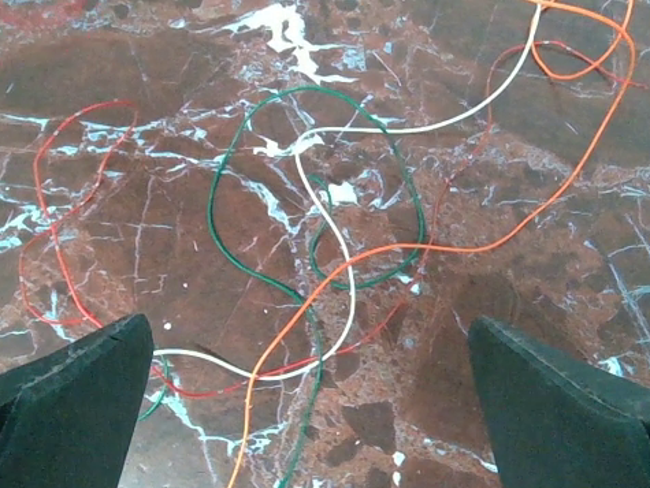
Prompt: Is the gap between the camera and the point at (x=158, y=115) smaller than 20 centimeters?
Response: no

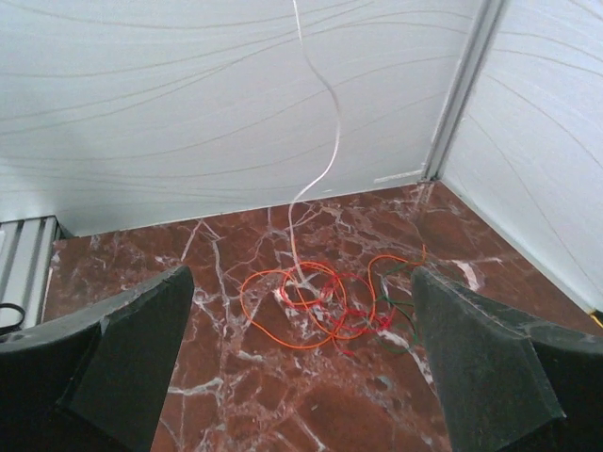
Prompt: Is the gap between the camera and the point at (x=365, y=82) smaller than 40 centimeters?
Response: no

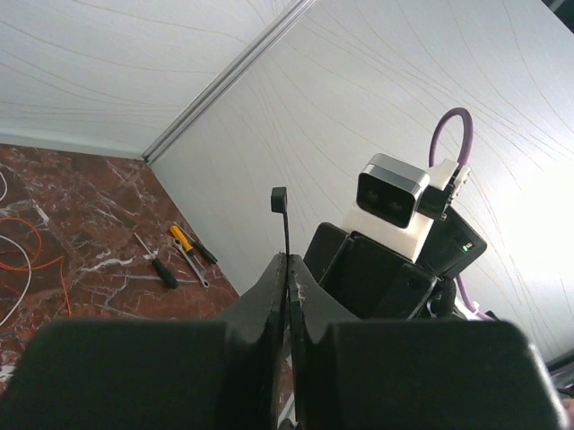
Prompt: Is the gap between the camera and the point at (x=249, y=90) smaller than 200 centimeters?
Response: yes

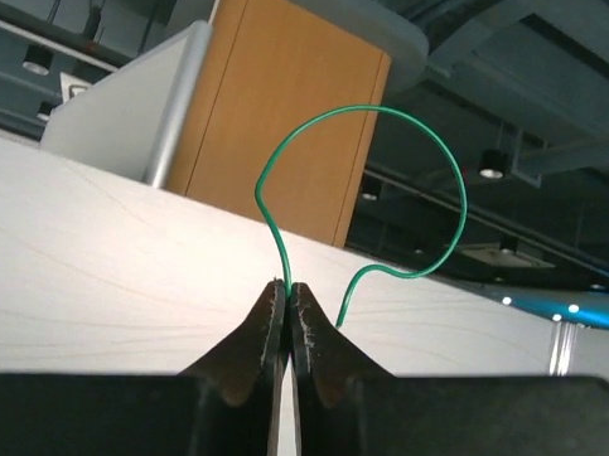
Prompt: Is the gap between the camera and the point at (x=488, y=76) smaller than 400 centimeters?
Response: yes

